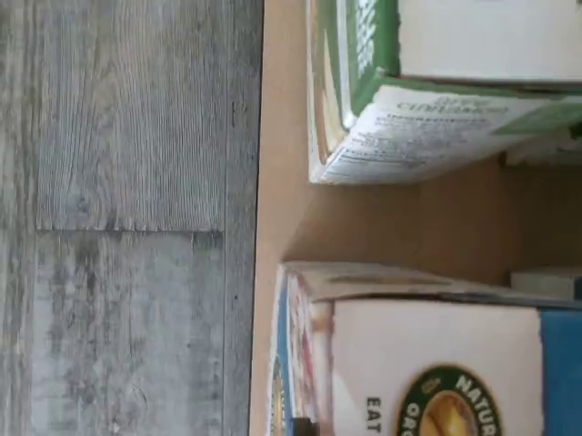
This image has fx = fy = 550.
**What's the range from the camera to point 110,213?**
Approximately 39 centimeters.

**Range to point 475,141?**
About 17 centimeters.

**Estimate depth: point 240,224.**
That's 39 centimeters.

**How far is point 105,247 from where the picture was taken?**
Its depth is about 39 centimeters.

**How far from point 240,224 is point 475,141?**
It's about 24 centimeters.

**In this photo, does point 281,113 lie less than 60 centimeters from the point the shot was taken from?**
yes

